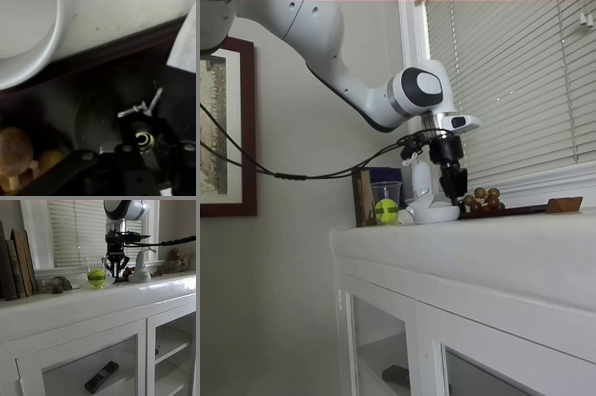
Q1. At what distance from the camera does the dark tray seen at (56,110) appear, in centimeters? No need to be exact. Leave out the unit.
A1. 17

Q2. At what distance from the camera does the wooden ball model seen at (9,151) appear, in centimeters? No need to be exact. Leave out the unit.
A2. 14

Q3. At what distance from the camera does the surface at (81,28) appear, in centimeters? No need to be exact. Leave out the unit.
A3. 16

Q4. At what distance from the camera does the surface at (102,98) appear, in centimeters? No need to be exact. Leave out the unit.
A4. 17

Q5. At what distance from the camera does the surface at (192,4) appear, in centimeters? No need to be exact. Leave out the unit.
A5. 15

